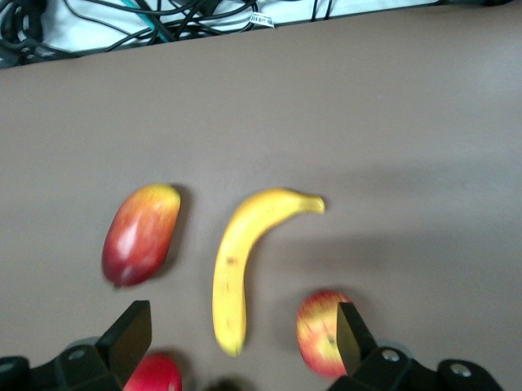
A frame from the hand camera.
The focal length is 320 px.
Query: How far should the hand move laterally to line up with the small red-and-yellow apple at (157, 374) (inches)? Answer in JSON. Use signs: + is left.
Result: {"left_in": 4}
Query: Tell me which way, left or right, the TCP should go for the banana at (271, 207). Answer in JSON.
Result: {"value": "right"}
Query: I need the approach-axis distance from the fingertips to the banana at (271, 207). Report lengths in inches. Answer in JSON.
Result: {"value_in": 6}
Query: Self-check: in my camera frame, up or down to aim at the small red-and-yellow apple at (157, 374)? Answer in JSON.
Result: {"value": "down"}
Query: if the hand moves 2.6 inches straight ahead, does it still fall short of the small red-and-yellow apple at (157, 374)
Answer in JSON.
Result: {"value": true}
